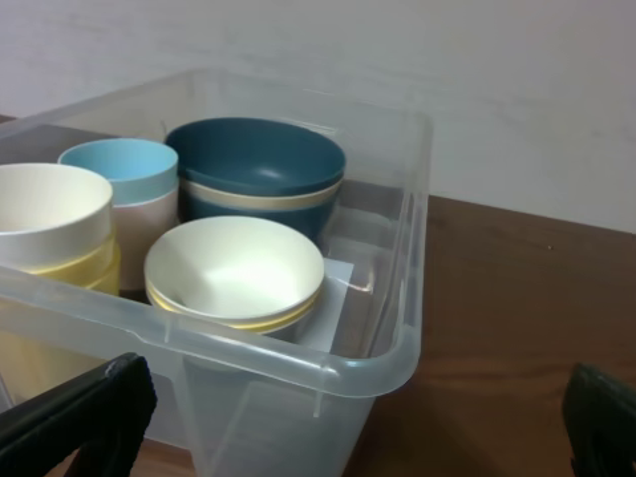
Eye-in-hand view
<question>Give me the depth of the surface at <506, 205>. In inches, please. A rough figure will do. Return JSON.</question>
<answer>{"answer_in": 24}</answer>
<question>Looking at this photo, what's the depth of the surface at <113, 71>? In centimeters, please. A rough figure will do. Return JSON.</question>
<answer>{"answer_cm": 59}</answer>
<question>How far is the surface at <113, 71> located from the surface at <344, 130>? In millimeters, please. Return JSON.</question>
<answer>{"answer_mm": 328}</answer>
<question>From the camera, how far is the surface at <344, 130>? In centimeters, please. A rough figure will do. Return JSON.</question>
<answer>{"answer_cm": 49}</answer>
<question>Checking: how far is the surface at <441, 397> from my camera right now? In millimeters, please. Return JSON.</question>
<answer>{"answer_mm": 307}</answer>
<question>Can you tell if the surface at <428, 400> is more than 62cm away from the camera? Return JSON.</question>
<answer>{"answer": false}</answer>
